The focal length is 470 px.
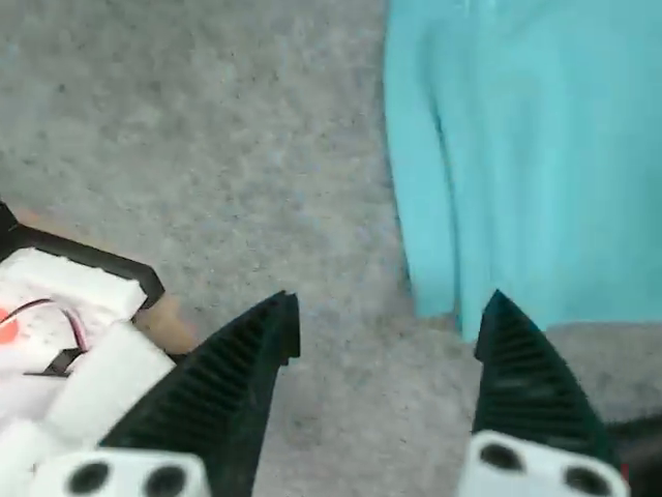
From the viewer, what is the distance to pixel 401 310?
17.7 cm

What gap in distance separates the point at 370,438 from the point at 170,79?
6.87 inches

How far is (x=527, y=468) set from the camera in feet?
0.237

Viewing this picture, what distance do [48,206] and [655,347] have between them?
0.748 feet

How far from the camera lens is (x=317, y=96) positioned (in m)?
0.140

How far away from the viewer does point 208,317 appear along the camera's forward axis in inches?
7.71

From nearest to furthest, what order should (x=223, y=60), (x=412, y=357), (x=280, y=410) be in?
(x=223, y=60) < (x=412, y=357) < (x=280, y=410)

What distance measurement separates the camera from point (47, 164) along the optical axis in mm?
168

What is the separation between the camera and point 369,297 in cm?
17.6

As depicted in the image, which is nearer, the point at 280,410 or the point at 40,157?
the point at 40,157

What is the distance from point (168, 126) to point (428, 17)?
86 millimetres

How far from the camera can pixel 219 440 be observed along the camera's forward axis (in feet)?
0.272

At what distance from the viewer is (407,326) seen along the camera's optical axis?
7.11 inches

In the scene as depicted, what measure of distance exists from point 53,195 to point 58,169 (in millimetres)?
12

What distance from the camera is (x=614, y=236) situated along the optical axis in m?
0.147

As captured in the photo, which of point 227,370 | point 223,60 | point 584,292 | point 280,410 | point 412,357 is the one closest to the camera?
point 227,370

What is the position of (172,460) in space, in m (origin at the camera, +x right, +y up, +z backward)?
(-0.024, -0.034, -0.074)

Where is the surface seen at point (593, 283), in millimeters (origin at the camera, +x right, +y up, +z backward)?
(89, -14, -157)

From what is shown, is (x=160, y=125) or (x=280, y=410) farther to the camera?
(x=280, y=410)

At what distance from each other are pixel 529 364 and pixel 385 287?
7.8cm

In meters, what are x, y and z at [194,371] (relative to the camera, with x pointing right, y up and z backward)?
(-0.027, -0.027, -0.098)

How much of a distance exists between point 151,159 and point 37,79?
0.138 feet

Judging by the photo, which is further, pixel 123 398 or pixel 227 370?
pixel 123 398
